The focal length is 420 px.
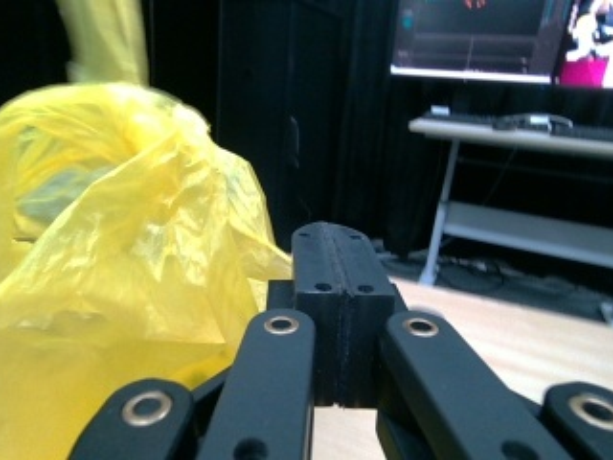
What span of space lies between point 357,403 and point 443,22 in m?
1.834

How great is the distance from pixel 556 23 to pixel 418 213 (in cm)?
91.8

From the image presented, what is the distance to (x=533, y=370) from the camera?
1.403 ft

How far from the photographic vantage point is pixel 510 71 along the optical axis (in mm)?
1600

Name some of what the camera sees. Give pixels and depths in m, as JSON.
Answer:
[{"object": "crumpled bag", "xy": [96, 250], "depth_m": 0.126}]

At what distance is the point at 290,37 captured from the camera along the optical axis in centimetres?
148.1

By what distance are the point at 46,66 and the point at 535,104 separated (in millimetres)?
1843

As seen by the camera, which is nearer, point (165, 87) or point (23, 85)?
point (23, 85)

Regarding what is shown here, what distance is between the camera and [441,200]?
1.803 metres

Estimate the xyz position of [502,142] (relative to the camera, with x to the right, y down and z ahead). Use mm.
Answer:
(638, -285, 1377)

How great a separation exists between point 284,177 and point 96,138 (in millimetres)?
1518

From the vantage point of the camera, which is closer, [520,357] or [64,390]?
[64,390]

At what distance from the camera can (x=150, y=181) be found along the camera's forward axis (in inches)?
5.54

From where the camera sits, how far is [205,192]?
0.510 feet

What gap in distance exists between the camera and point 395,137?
2036mm

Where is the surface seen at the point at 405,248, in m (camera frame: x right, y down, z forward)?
(0.494, 0.091, 2.116)

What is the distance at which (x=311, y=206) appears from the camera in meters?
2.071
